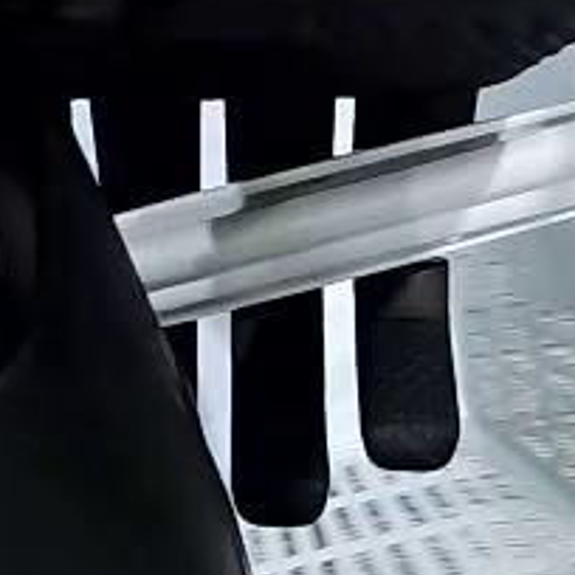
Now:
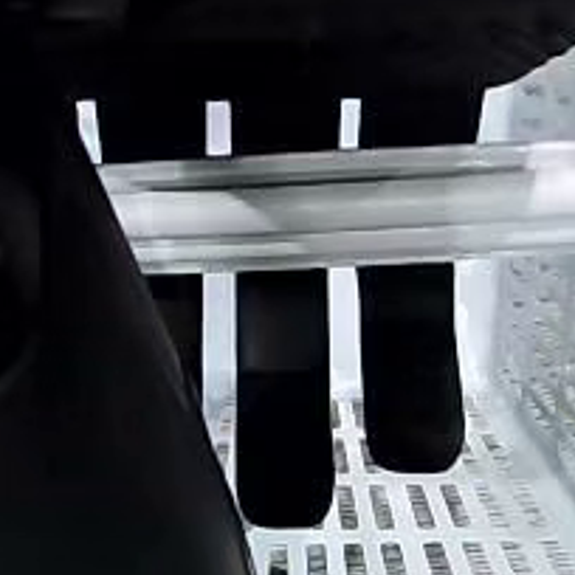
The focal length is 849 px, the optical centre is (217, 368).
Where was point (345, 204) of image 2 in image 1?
moved
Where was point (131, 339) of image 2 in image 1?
on the gripper
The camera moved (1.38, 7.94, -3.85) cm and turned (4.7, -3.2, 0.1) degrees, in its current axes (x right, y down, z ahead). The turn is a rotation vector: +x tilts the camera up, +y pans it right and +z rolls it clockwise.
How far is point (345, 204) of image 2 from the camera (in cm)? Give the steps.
Same point in image 1: it moved, so can't triangulate
Depth by eye: about 9.8 cm
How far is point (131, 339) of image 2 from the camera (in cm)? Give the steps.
Same point in image 1: it moves with the camera, so can't triangulate
Depth by eye: about 6.5 cm
